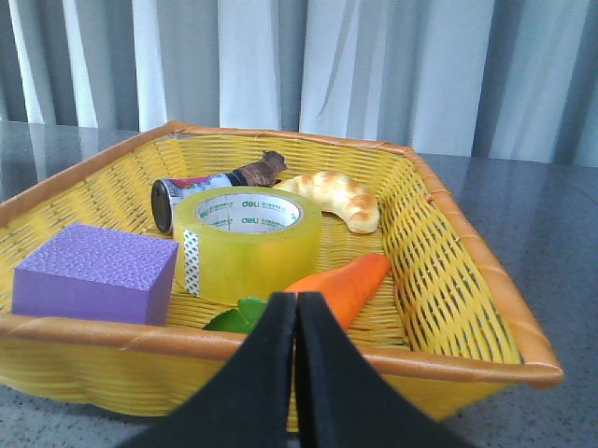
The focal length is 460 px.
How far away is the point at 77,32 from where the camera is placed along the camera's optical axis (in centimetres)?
71.2

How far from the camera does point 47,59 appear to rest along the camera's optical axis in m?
0.752

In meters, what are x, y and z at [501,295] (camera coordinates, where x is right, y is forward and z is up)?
(0.098, 0.221, -0.039)

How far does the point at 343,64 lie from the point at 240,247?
1.600ft

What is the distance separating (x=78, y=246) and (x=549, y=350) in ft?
0.737

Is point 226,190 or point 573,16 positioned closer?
point 226,190

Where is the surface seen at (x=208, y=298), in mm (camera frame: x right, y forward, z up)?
(-59, 313, -58)

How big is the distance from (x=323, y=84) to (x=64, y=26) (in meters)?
0.413

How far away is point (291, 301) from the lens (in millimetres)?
105

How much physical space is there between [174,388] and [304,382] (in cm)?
13.2

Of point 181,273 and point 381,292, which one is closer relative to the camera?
point 181,273

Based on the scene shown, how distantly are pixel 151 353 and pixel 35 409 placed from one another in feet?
0.347

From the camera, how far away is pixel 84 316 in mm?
224

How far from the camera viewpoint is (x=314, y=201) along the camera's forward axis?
46.0 cm

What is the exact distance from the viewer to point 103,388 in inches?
8.31

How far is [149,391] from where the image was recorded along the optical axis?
0.207m

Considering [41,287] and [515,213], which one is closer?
[41,287]

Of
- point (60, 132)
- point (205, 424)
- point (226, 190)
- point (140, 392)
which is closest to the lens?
point (205, 424)

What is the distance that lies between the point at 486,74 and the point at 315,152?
34.0 cm

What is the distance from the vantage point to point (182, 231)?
308 mm

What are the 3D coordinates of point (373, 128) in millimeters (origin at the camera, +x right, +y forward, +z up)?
(124, 740, 137)

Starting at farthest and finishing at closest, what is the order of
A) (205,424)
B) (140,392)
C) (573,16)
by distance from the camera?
(573,16) → (140,392) → (205,424)

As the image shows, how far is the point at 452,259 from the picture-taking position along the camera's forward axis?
0.281 meters
